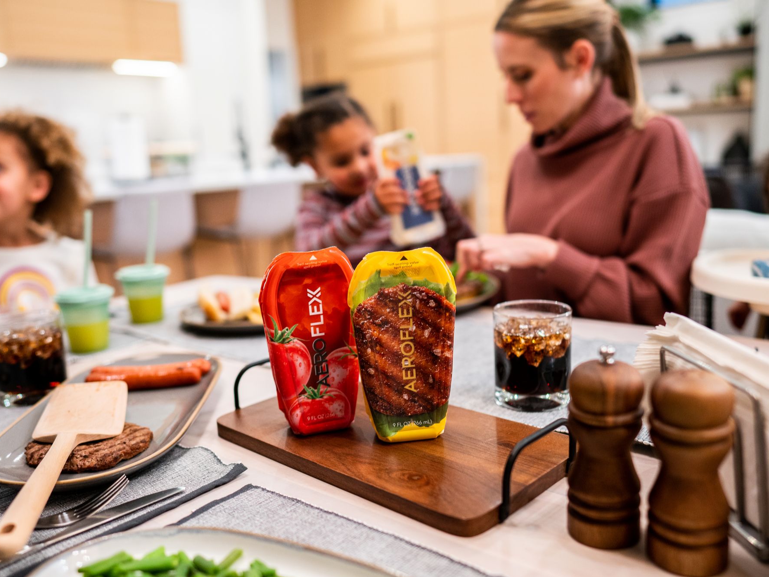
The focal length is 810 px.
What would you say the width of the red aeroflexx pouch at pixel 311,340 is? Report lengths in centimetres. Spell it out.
Eight centimetres.
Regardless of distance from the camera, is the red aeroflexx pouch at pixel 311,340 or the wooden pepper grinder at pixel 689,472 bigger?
The red aeroflexx pouch.
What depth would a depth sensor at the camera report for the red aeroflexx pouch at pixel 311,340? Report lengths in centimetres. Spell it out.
Eighty centimetres.
